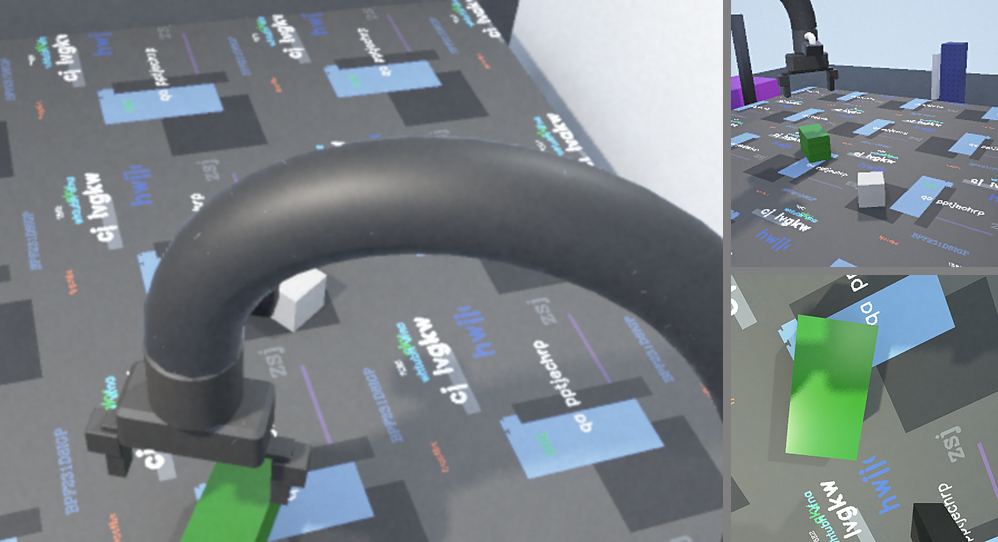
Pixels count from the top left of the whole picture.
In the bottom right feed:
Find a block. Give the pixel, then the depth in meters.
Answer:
[829, 387], 0.185 meters

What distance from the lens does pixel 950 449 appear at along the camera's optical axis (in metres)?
0.281

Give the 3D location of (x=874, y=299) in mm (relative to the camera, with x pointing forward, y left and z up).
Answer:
(232, -8, 93)

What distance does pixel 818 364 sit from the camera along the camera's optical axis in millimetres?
180

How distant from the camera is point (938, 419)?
27.0 centimetres

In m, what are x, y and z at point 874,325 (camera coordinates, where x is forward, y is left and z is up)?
(0.179, -0.006, 0.054)

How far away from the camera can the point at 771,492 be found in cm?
26.8

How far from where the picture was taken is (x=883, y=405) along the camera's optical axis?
0.849ft

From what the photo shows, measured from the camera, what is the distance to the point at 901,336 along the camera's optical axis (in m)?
0.244

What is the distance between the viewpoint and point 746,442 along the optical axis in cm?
25.0

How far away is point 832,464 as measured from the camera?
268 mm

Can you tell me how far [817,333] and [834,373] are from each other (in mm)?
29
